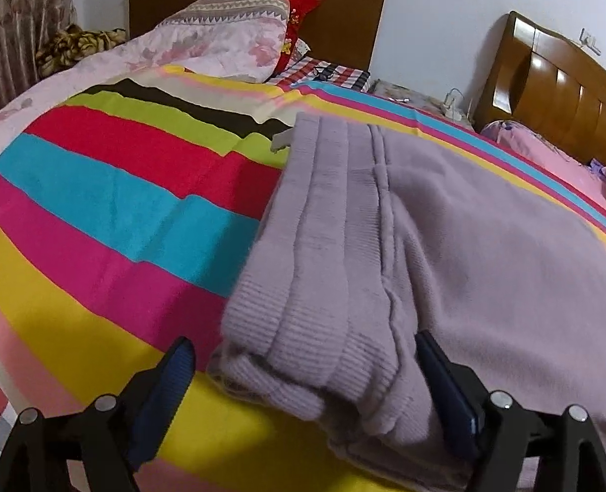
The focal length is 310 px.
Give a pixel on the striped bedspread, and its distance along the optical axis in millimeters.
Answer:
(105, 212), 193 millimeters

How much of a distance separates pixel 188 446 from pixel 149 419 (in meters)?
0.050

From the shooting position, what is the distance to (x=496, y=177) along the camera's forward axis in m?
0.197

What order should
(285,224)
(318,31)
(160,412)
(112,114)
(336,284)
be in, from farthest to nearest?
(318,31)
(112,114)
(285,224)
(336,284)
(160,412)

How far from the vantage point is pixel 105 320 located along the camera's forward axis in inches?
5.55

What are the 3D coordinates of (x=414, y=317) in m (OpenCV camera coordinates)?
(0.042, 0.026, 0.107)

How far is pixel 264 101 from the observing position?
0.365 meters

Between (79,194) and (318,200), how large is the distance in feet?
0.647

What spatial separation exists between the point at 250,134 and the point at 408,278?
236 millimetres

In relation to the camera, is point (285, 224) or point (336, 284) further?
point (285, 224)

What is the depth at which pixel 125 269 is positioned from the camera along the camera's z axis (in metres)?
0.166

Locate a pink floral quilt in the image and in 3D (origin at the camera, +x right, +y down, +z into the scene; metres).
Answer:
[205, 43], at (-0.363, -0.765, 0.932)

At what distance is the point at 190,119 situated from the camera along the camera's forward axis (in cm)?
29.1

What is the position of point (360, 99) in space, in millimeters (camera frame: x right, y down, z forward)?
(91, -234, 445)

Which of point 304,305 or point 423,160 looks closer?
point 304,305

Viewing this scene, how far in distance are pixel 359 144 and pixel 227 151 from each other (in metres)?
0.137

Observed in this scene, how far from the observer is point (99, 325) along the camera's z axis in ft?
0.452

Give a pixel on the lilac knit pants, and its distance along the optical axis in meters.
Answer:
(443,251), 0.128 meters

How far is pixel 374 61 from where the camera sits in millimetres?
1360

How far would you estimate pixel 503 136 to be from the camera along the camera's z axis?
104.9 centimetres
